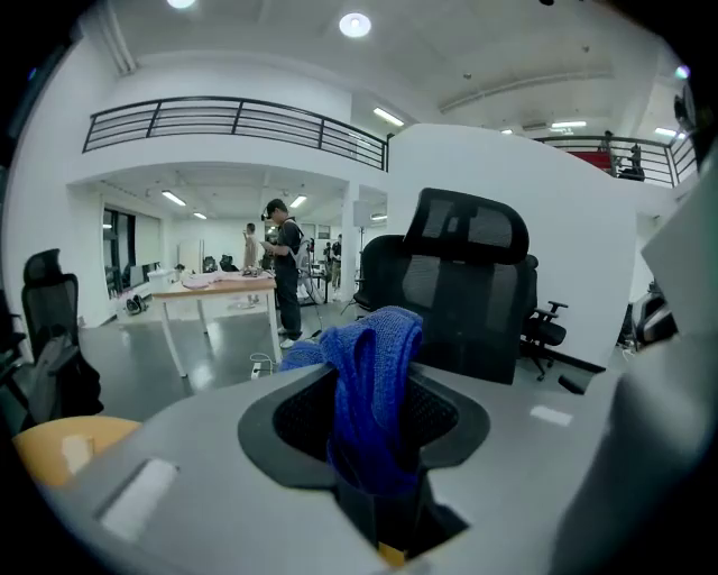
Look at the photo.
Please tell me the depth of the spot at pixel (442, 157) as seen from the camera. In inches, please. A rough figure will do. 90in.
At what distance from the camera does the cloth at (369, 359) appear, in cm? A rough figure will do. 9cm.
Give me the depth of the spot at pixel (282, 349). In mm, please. 1621mm.
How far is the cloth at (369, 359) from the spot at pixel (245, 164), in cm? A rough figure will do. 323cm.
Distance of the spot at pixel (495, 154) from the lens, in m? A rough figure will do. 1.62m.
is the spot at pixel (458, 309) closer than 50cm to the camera Yes.
